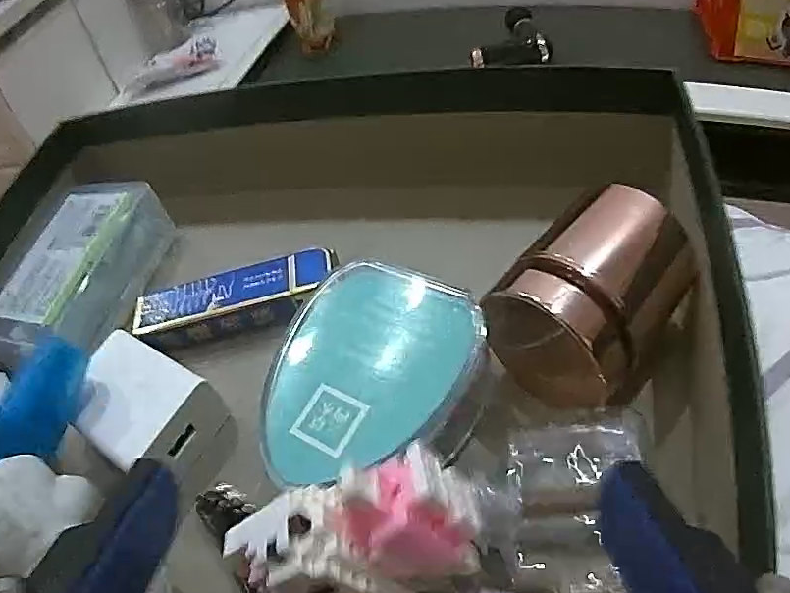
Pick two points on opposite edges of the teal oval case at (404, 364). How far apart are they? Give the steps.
Real size ≈ 6.1 cm
Opposite edges: (264, 383), (488, 353)
Apparent size = √((488 - 264)² + (383 - 353)²) = 226 px
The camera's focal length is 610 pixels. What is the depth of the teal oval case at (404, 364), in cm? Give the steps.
Depth = focal length × real size / apparent size = 610 × 6.1 / 226 = 16.5 cm
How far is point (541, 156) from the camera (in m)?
0.22
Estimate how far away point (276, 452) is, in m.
0.15
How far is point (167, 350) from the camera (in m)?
0.22
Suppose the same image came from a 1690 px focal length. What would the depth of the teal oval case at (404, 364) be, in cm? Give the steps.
Depth = focal length × real size / apparent size = 1690 × 6.1 / 226 = 45.6 cm
